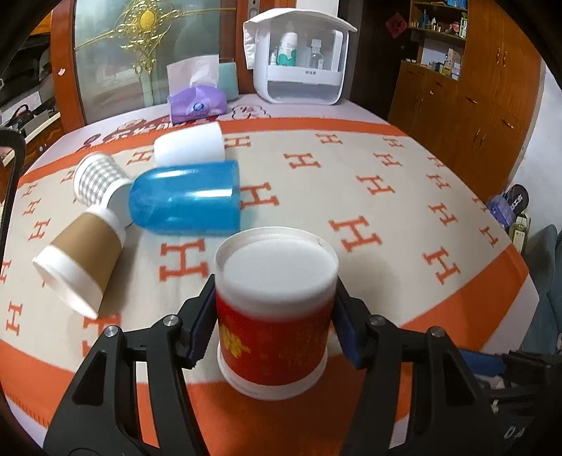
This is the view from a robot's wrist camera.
**Question:** So how far is the red paper cup at (274, 337) from the purple tissue pack at (197, 105)? Use inches. Tell me briefly.
**Answer:** 19.4 inches

**Question:** does the checked cup at (98, 177) sit further than 13 inches away from the lens
Yes or no?
**Answer:** No

**Question:** Is the blue plastic cup at (186, 200) further away from the camera than the spot at (444, 181)? Yes or no?
**Answer:** No

